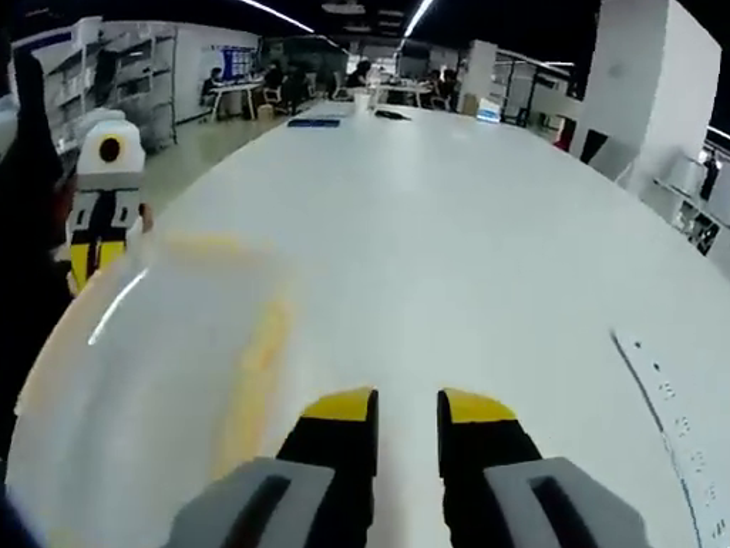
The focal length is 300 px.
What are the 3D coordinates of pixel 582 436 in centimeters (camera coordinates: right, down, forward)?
(14.9, 12.0, 14.9)

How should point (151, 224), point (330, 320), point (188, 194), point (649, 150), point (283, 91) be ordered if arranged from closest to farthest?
point (330, 320), point (151, 224), point (188, 194), point (649, 150), point (283, 91)

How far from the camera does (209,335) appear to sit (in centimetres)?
21.6

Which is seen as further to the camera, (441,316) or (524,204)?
(524,204)

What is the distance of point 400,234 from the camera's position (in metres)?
0.354

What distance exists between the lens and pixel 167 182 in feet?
7.903

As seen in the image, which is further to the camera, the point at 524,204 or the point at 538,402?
the point at 524,204

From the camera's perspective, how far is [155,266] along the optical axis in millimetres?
276

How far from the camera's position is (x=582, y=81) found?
2.193m

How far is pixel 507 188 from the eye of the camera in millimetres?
527

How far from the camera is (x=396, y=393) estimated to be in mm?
189

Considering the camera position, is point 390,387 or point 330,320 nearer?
point 390,387

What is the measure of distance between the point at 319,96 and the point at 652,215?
237.66 inches

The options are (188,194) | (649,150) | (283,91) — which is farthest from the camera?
(283,91)

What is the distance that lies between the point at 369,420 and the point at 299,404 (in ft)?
0.348

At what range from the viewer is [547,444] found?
0.150 metres

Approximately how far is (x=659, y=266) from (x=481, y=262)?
1.268ft

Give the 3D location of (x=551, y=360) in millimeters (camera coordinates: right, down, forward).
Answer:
(151, 75, 207)

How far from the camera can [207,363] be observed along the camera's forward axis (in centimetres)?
19.5

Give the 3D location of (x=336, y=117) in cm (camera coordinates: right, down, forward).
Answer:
(-12.3, -58.7, 102.5)

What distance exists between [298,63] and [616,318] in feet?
23.748

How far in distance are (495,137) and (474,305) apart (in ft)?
3.430

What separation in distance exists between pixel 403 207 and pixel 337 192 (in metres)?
0.102
